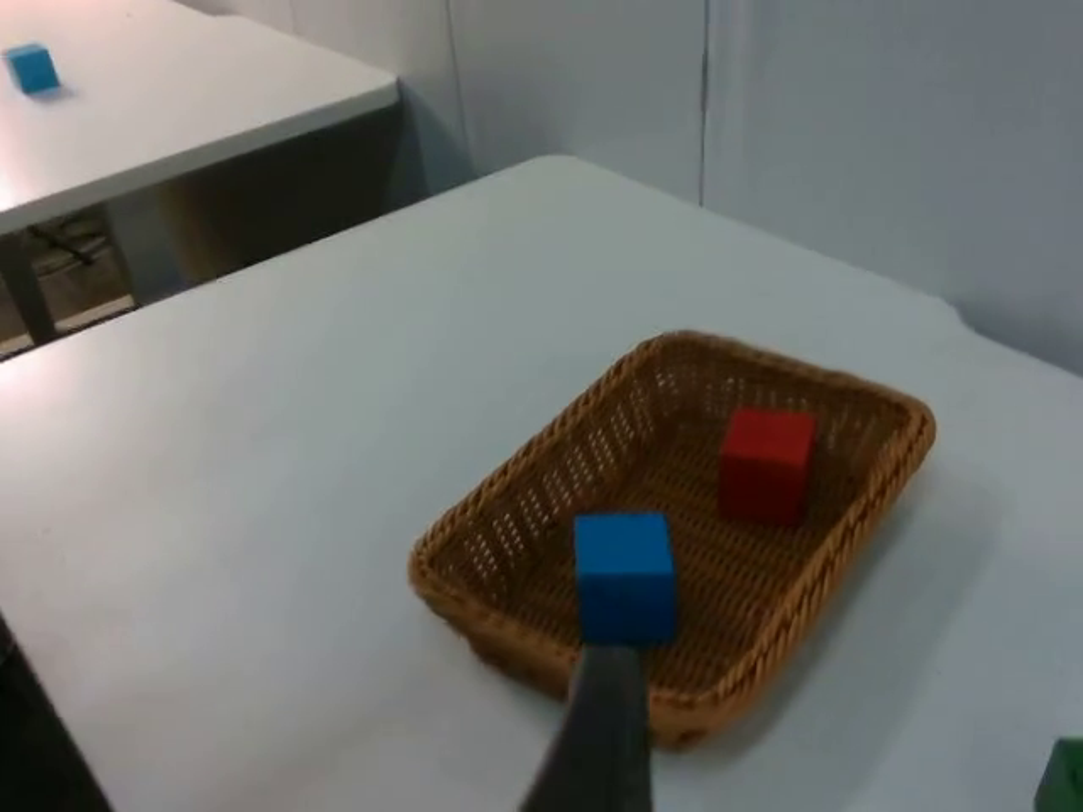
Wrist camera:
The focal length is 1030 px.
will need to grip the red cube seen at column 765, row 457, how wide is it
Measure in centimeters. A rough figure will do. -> Best guess: 5cm.
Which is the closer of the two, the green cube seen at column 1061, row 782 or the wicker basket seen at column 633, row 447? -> The green cube is closest.
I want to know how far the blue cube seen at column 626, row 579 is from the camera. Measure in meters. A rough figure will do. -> Somewhere near 0.52m.
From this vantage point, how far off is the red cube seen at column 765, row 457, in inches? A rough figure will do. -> 23in, roughly.
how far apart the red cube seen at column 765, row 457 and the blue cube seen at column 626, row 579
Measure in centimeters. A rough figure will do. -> ~13cm
